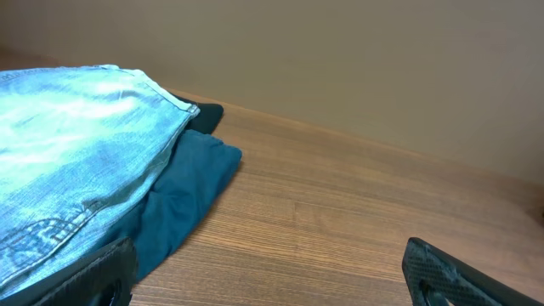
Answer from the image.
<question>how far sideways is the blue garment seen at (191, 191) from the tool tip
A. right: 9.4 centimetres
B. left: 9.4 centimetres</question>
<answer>B.</answer>
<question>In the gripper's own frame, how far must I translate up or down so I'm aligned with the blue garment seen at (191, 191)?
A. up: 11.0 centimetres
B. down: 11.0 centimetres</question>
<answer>B.</answer>
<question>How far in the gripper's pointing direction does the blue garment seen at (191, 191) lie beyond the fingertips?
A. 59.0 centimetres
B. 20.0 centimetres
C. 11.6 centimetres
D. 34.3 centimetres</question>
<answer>B.</answer>
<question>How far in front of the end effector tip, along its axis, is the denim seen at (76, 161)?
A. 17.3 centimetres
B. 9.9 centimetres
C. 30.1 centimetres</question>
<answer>A.</answer>
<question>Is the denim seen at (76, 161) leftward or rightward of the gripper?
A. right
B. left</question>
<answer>B.</answer>
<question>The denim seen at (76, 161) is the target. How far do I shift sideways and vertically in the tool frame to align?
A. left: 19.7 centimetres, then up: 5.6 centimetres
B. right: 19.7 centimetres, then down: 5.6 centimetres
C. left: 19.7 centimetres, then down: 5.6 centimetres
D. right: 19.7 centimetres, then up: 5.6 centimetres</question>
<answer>C.</answer>
